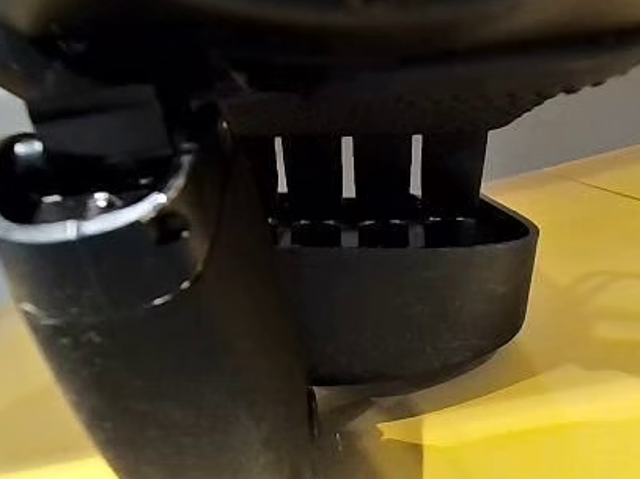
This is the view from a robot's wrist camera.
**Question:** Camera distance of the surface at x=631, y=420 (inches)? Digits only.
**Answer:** 3.3

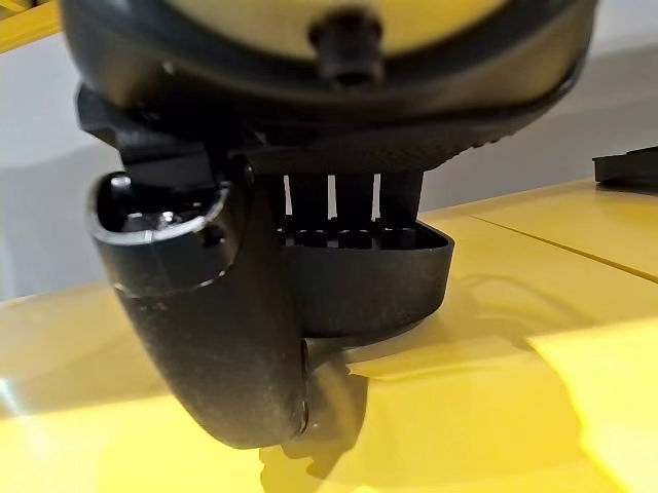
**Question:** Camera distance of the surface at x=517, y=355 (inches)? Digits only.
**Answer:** 3.8

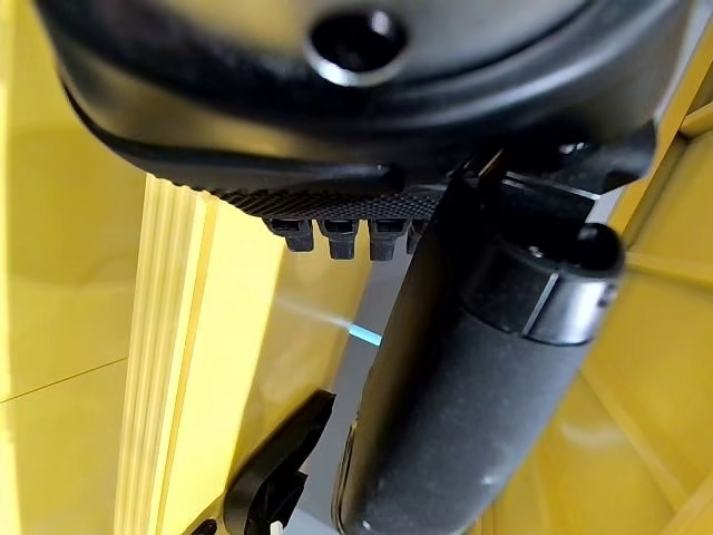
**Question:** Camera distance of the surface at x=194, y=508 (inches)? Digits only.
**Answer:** 13.2

